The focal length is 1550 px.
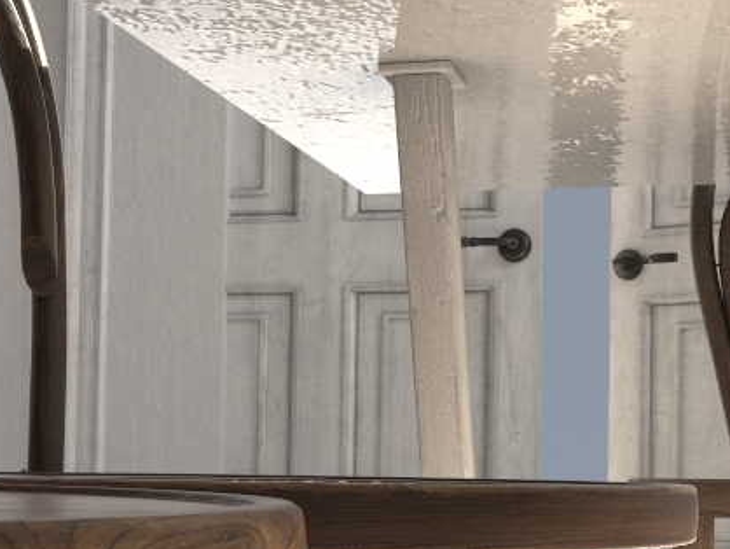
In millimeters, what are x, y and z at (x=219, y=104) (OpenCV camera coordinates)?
(-362, -420, 3906)

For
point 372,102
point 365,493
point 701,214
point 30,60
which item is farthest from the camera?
point 701,214

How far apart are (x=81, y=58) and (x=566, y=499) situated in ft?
11.4

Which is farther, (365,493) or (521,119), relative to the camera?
(521,119)

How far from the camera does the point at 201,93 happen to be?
3921 millimetres

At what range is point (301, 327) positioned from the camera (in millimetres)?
3800

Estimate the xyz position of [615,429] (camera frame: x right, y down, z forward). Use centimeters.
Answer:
(65, 40, 396)

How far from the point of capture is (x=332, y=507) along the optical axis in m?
0.63

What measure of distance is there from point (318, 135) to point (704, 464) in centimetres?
265

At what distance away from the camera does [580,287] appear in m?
45.0

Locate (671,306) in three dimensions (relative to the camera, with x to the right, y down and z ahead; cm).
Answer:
(78, 8, 392)

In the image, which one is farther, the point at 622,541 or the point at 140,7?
the point at 140,7

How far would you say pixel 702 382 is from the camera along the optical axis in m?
3.84

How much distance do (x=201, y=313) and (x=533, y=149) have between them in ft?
8.18

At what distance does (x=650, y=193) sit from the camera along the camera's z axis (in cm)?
399

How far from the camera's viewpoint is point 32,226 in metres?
1.03

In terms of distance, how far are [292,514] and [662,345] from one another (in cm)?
374

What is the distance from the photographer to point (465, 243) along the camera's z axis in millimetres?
3640

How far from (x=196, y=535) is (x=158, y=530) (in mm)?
10

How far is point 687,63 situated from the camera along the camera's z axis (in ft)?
3.69

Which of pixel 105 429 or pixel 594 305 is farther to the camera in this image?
pixel 594 305

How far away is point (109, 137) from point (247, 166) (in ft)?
1.19

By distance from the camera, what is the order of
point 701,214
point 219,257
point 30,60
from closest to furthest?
point 30,60 < point 701,214 < point 219,257
